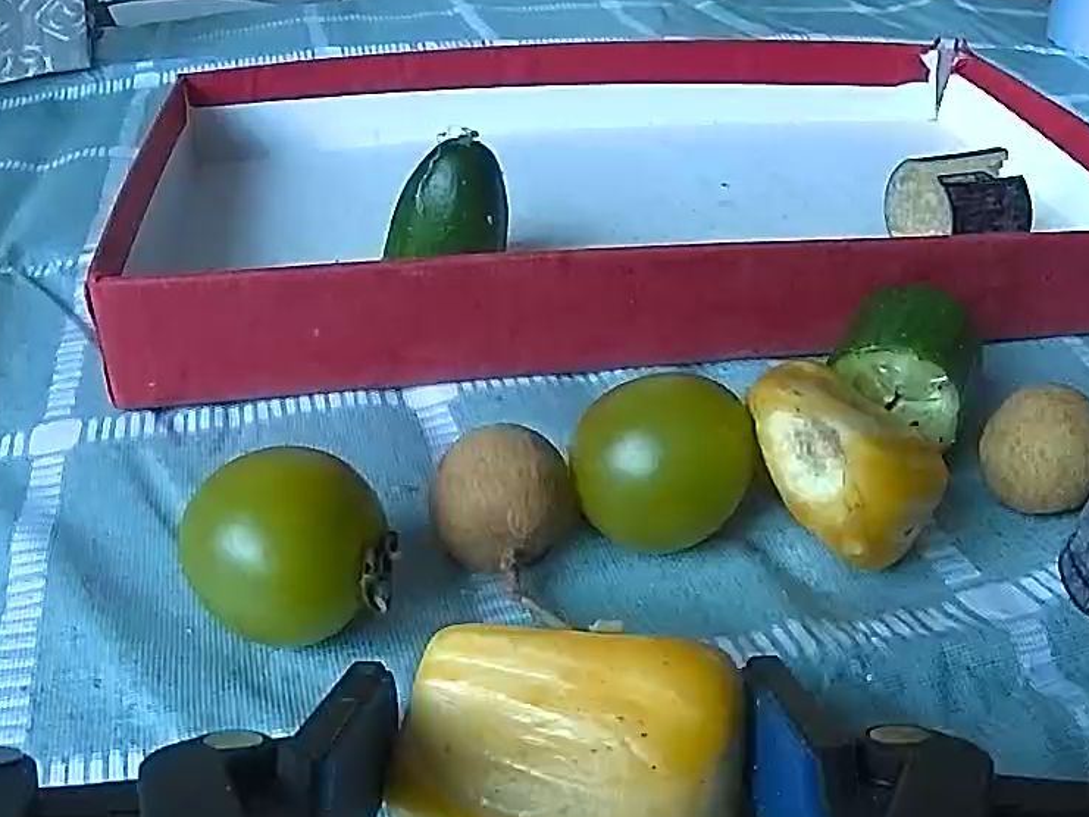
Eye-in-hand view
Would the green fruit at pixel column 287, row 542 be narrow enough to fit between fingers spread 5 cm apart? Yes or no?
Yes.
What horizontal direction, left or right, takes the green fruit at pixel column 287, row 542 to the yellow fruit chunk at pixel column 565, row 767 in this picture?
Right.
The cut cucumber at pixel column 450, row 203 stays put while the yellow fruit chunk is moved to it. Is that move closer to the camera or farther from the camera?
Farther.
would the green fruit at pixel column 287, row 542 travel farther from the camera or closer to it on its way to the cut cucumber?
Farther.
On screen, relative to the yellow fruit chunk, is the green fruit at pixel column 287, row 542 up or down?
Up.
